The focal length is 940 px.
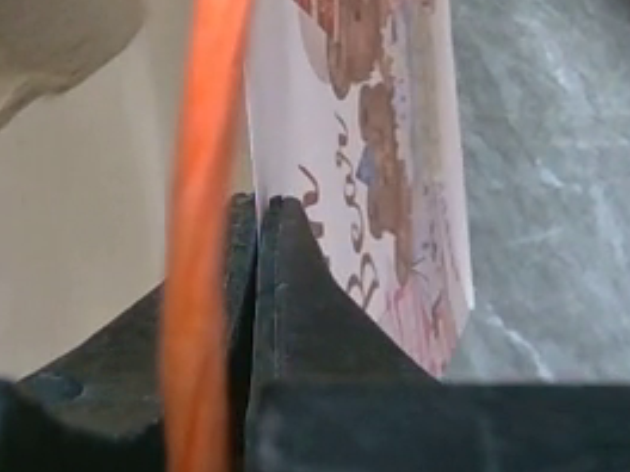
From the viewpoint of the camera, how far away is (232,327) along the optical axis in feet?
0.31

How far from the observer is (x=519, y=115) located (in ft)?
1.46

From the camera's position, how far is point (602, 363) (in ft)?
1.53

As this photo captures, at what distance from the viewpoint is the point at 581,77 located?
446 mm

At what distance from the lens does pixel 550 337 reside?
1.515ft

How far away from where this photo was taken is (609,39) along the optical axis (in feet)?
1.46

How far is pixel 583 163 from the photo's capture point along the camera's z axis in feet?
1.48

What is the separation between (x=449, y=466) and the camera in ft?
0.11

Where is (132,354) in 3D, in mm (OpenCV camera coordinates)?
(-17, 11, 88)

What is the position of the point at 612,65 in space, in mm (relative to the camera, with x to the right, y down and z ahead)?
(143, -82, 447)

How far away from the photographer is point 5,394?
3.6 cm

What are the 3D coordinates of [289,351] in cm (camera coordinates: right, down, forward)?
(-0.2, 1.0, 8.9)

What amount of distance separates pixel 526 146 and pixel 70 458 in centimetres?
42.2
